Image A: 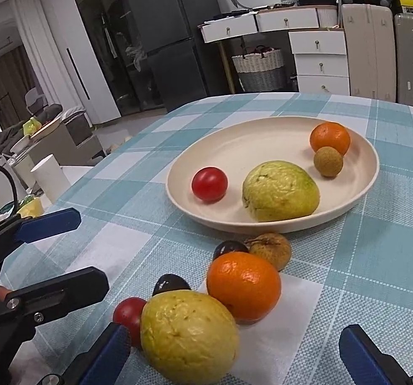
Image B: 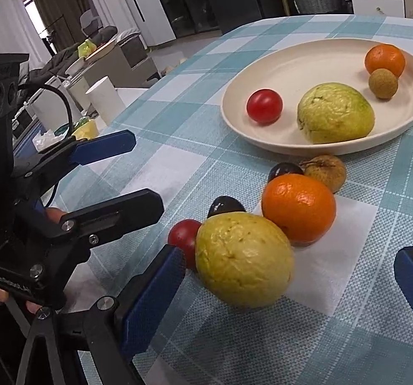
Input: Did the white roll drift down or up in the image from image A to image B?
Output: Up.
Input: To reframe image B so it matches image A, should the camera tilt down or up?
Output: Up.
